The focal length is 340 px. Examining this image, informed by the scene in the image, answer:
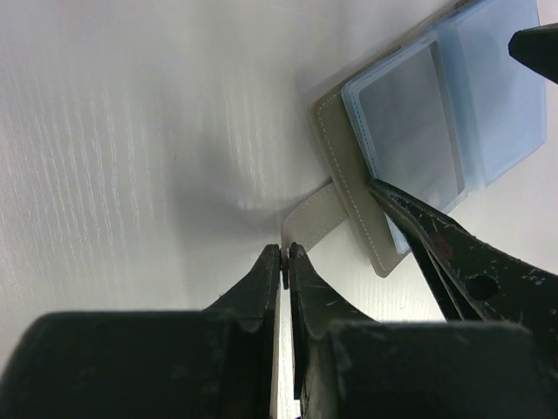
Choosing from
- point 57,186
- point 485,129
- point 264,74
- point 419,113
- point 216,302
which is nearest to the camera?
point 216,302

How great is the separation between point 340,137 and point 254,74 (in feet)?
0.158

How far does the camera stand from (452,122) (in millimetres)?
177

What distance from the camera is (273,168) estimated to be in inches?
5.96

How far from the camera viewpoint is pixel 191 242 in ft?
0.470

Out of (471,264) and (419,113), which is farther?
(419,113)

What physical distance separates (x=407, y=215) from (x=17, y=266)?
0.142 m

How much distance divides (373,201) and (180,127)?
0.101 metres

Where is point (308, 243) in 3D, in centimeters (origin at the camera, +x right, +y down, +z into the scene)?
(1.2, 1.7, 17.0)

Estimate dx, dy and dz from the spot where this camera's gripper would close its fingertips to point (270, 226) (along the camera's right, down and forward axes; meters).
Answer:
(-0.007, -0.012, 0.009)

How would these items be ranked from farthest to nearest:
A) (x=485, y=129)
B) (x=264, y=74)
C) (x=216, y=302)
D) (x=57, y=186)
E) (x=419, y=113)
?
(x=485, y=129) → (x=419, y=113) → (x=264, y=74) → (x=57, y=186) → (x=216, y=302)

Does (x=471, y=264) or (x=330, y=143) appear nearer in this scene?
(x=471, y=264)

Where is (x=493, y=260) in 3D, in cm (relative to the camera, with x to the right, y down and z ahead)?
(5.9, 1.4, 9.4)

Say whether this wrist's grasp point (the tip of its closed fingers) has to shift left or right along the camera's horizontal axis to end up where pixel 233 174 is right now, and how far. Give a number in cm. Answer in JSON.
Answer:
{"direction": "left", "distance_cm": 2.2}

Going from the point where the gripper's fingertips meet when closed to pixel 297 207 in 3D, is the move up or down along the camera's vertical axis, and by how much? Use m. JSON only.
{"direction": "up", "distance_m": 0.020}

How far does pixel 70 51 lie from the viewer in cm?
10.8

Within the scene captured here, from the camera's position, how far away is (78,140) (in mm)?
116

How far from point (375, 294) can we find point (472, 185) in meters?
0.086

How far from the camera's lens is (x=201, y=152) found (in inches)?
5.34

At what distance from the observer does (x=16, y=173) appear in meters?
0.110

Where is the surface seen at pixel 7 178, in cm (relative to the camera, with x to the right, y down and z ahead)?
(-9.0, -1.0, 11.0)

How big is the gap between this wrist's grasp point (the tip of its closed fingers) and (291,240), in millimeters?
16

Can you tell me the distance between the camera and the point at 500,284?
0.288 ft

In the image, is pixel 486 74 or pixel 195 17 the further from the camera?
pixel 486 74

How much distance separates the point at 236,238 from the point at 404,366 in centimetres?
12.6

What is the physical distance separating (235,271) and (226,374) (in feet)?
0.404

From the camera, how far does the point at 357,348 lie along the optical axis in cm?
3.2
